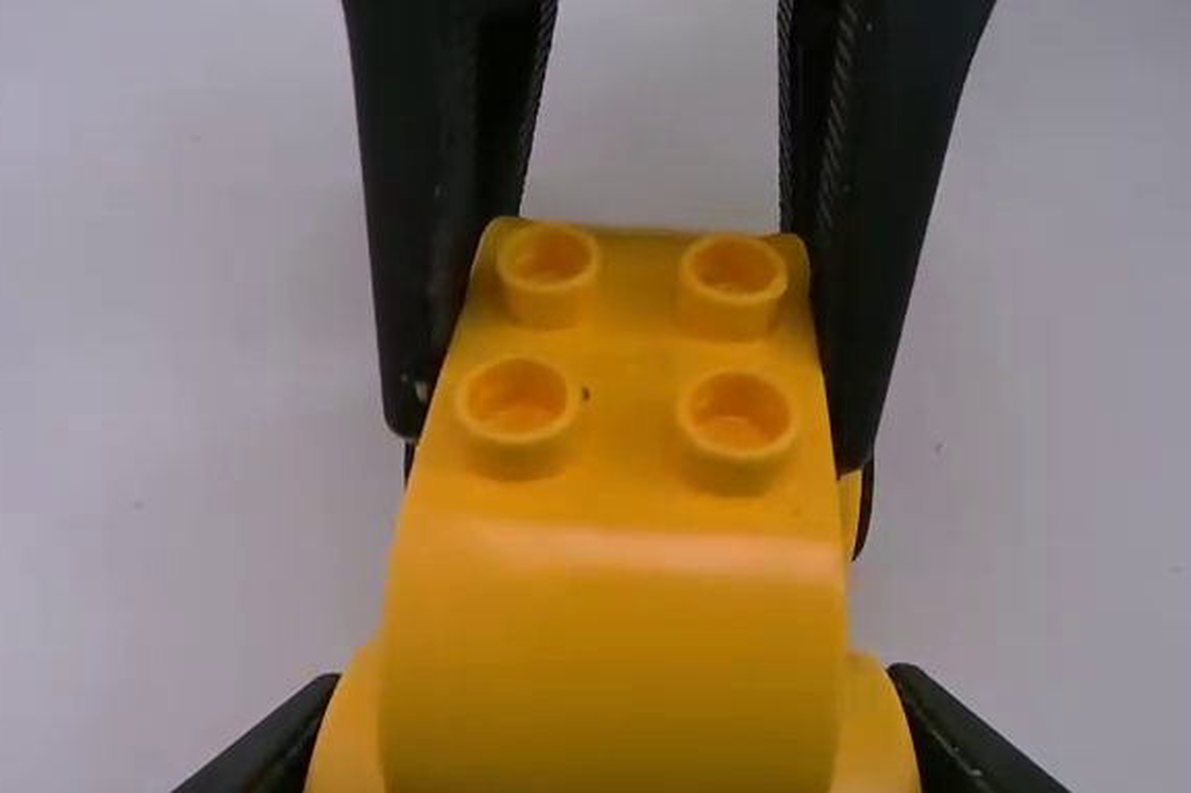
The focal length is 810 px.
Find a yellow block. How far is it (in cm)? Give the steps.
Pixel: (614, 636)
Edges: (400, 517), (844, 550)
Size in the image = sqrt((844 - 400)**2 + (550 - 517)**2) = 445 px
Physical size ~ 3.4 cm
Depth = focal length * physical size / size in the image = 810 * 3.4 / 445 = 6.2 cm
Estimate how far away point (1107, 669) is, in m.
0.112
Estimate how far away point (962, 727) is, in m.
0.071
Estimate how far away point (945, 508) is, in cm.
12.9
